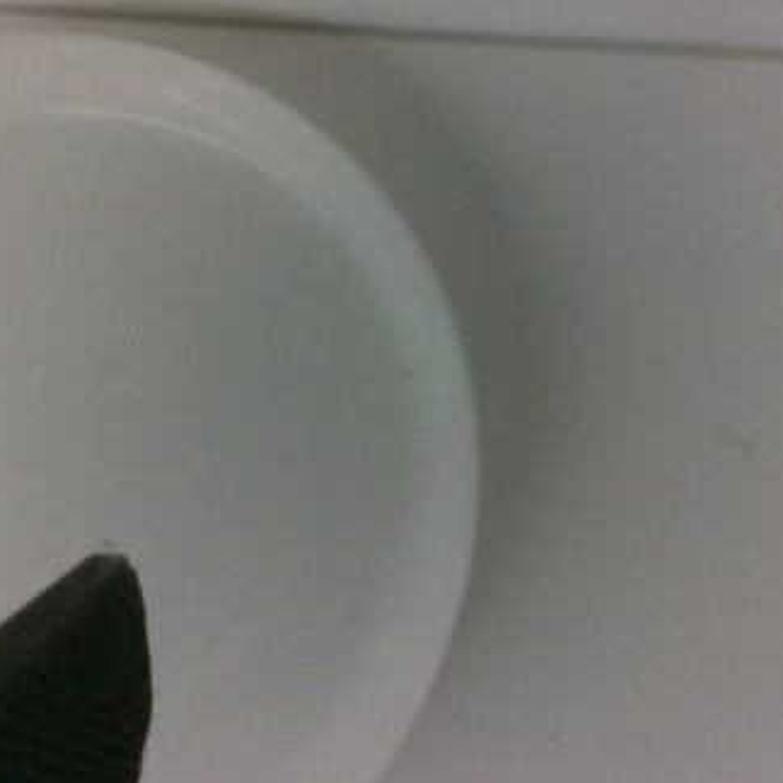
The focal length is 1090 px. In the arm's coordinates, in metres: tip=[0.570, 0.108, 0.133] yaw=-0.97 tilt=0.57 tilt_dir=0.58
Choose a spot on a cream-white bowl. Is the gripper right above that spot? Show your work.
Cream-white bowl: at (49, 392)
Spot straight below the gripper: (432, 627)
Error right in the image: about -0.088 m
Error up in the image: about 0.053 m
Image right, in the arm's axes = (cos(yaw), sin(yaw)) = (cos(-0.97), sin(-0.97)) = (0.565, -0.825)
Image up, in the arm's axes = (-sin(yaw), cos(yaw)) = (0.825, 0.565)
Move = error right * image right + error up * image up = -0.088 * (0.565, -0.825) + 0.053 * (0.825, 0.565) = (-0.006, 0.103) m
Target = tip + move = (0.570, 0.108) + (-0.006, 0.103) = (0.564, 0.211) m
Length of the move = sqrt((-0.006)^2 + 0.103^2) = 0.103 m
Lined up (within 0.02 m)? 0.103 >= 0.02, so no
